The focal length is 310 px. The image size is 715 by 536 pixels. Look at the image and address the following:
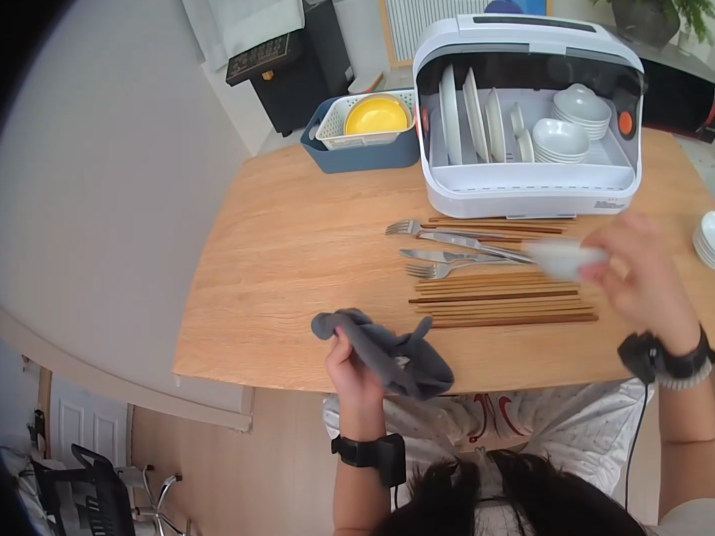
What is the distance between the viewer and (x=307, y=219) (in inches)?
24.21

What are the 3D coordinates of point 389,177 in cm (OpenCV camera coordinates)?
(5.8, -18.3, 60.7)

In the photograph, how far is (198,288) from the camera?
0.635m

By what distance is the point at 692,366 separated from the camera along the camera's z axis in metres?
0.136

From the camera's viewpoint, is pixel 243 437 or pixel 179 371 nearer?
pixel 179 371

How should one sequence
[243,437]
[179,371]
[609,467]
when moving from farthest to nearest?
[243,437] → [179,371] → [609,467]

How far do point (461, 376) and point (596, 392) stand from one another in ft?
1.173

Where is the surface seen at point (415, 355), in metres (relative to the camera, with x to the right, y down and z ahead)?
(0.067, 0.104, 0.355)

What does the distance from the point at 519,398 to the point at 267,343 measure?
2.251 ft

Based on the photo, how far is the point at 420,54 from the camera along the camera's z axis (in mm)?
356

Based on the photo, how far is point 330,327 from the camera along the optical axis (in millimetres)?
352

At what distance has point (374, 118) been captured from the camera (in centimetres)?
60.7

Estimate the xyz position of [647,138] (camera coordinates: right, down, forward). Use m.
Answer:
(0.625, -0.332, 0.429)

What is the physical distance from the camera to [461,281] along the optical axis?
1.410ft

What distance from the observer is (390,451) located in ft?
1.042

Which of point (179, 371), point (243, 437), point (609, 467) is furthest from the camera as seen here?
point (243, 437)

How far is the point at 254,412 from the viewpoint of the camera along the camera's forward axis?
136.2 centimetres

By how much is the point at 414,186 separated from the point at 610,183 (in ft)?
1.194

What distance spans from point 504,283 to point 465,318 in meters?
0.078

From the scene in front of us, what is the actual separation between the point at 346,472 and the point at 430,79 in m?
0.606

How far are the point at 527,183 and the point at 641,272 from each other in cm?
32.3

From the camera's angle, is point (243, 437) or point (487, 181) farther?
point (243, 437)
